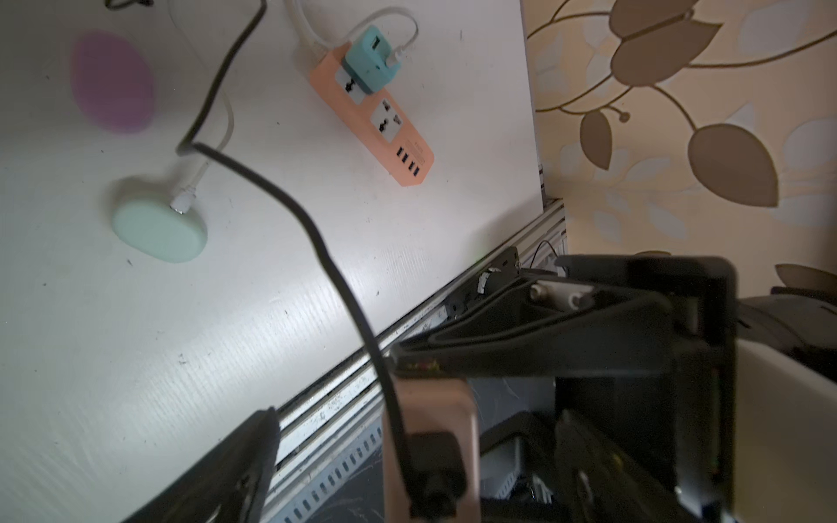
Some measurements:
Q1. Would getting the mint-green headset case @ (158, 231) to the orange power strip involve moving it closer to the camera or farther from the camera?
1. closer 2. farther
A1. 2.

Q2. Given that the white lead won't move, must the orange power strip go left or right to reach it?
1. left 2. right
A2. 1.

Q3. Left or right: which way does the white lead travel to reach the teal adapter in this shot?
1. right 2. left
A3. 1.

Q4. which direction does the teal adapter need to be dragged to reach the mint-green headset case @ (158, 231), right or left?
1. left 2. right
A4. 1.

